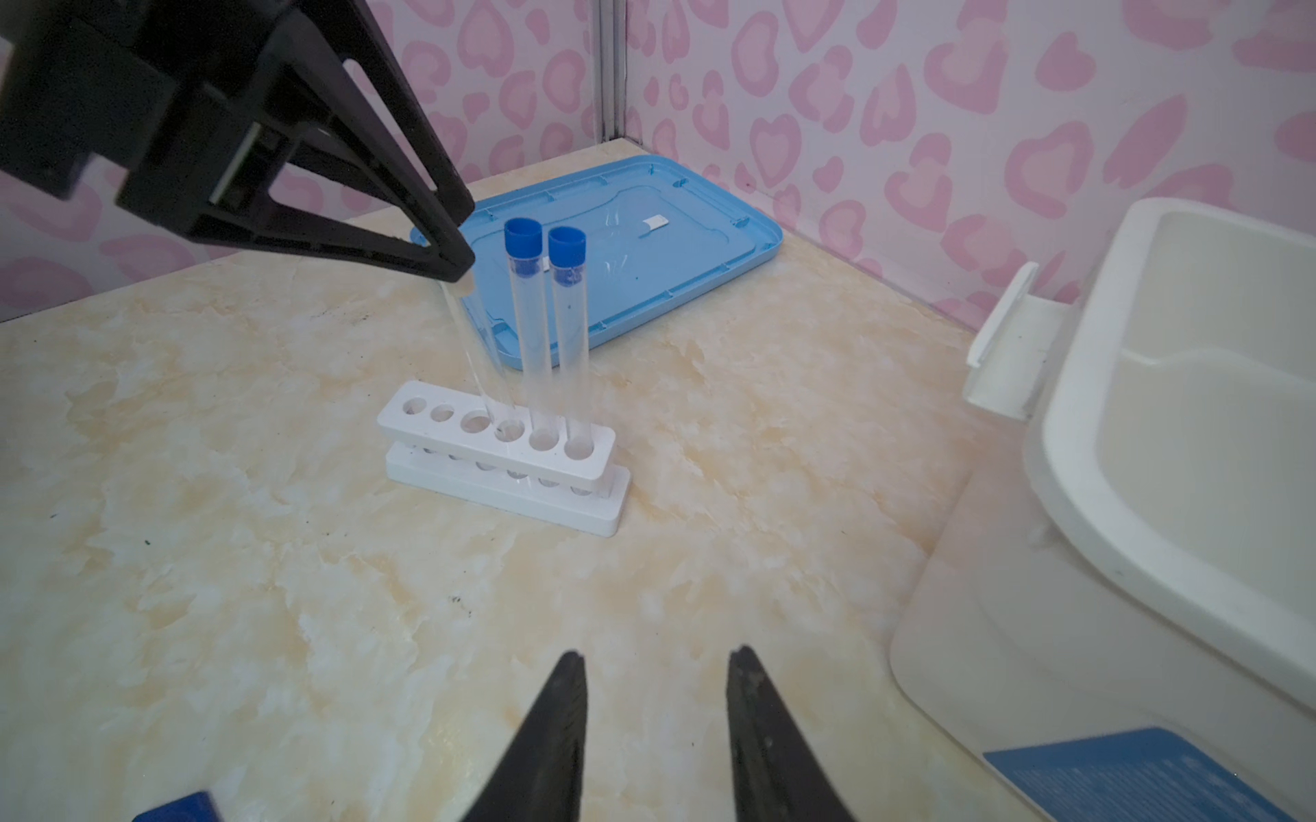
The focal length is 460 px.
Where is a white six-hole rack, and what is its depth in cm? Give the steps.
Pixel: (473, 475)
Endpoints: (377, 421), (628, 487)
Size in the image = sqrt((628 - 377)^2 + (487 - 421)^2) = 260 px
Physical size: about 15.3 cm
Depth = focal length * physical size / size in the image = 460 * 15.3 / 260 = 27.1 cm
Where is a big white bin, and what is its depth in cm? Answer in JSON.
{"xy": [1103, 646], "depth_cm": 13.3}
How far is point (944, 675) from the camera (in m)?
0.20
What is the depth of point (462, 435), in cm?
26.8
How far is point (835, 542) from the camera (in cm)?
29.3
